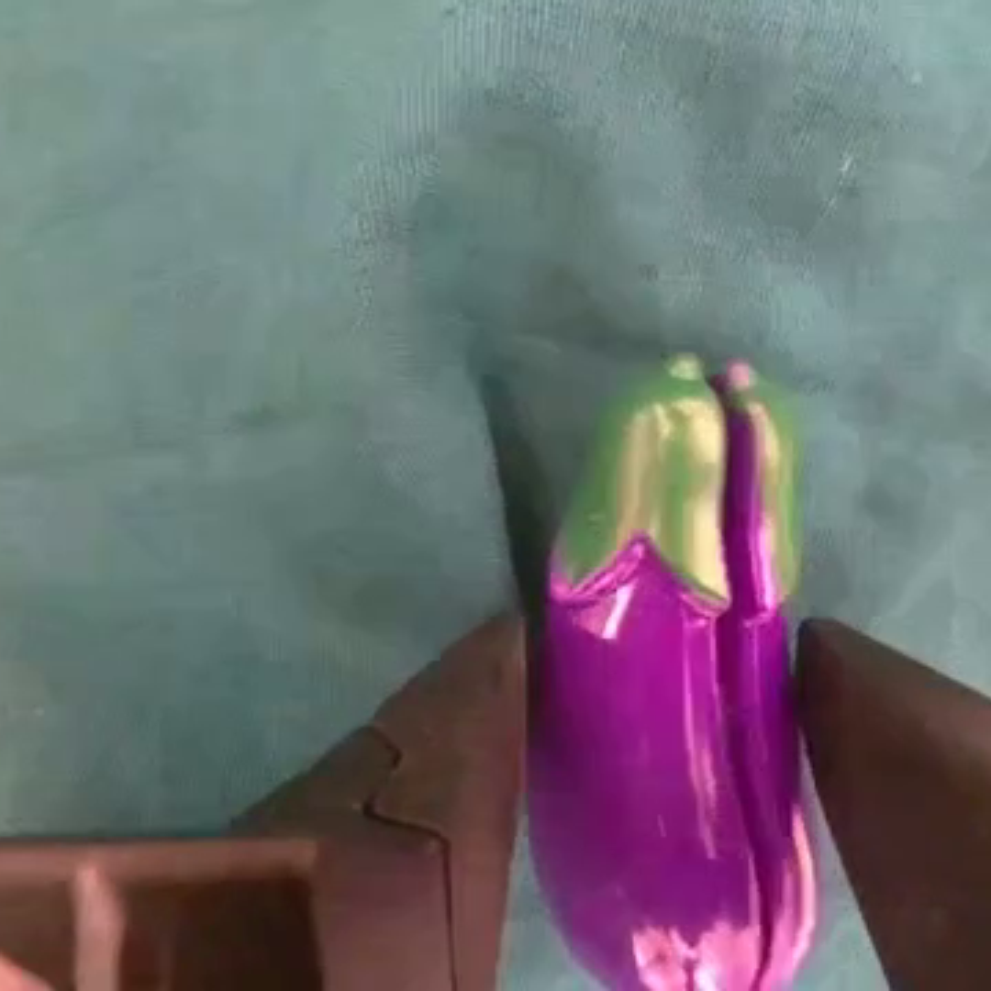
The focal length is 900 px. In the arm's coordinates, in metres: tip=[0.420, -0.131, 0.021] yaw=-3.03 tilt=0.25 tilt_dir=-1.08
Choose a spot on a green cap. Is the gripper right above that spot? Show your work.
Green cap: at (664, 491)
Where the gripper would land: (651, 658)
Offset right in the image ~ 0.001 m
Offset up in the image ~ 0.022 m
Image right, in the arm's axes = (cos(yaw), sin(yaw)) = (cos(-3.03), sin(-3.03)) = (-0.994, -0.111)
Image up, in the arm's axes = (-sin(yaw), cos(yaw)) = (0.111, -0.994)
Move = offset right * image right + offset up * image up = 0.001 * (-0.994, -0.111) + 0.022 * (0.111, -0.994) = (0.001, -0.022) m
Goal = tip + move = (0.420, -0.131) + (0.001, -0.022) = (0.421, -0.153) m
Distance to move = sqrt(0.001**2 + (-0.022)**2) = 0.022 m
Lined up (within 0.02 m)? 0.022 >= 0.02, so no
